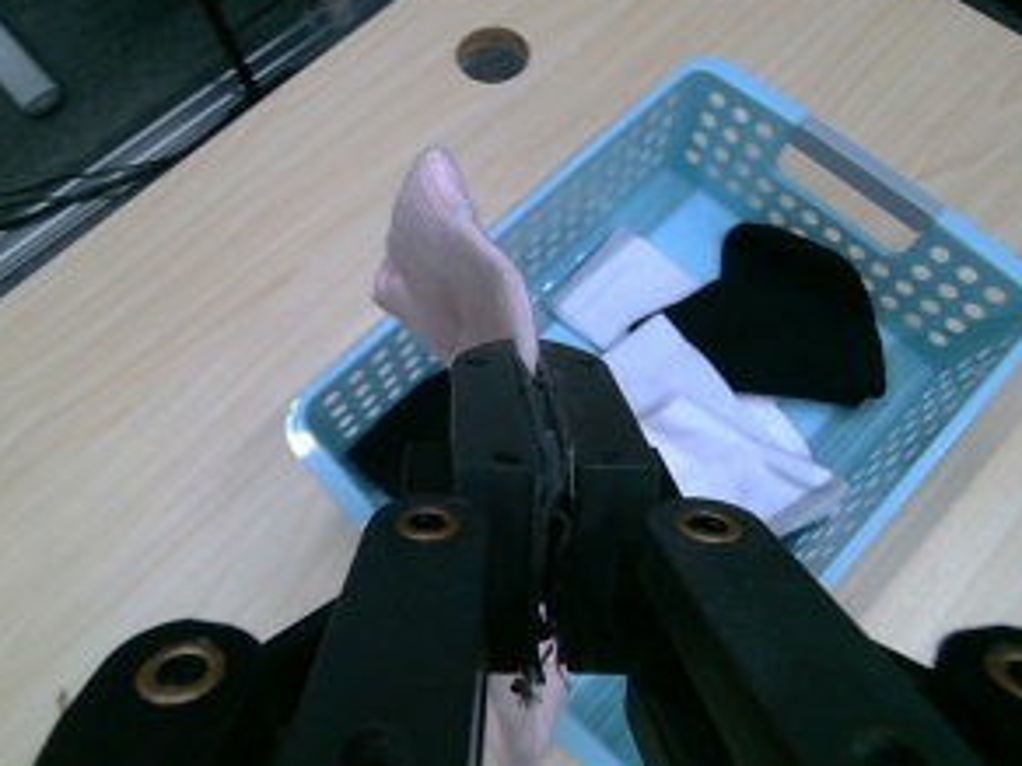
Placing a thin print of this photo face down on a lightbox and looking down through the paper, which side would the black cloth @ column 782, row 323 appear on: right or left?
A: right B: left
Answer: B
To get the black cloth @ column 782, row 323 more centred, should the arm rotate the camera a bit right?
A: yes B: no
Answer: A
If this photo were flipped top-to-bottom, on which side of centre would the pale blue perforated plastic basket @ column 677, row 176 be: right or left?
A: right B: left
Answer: A
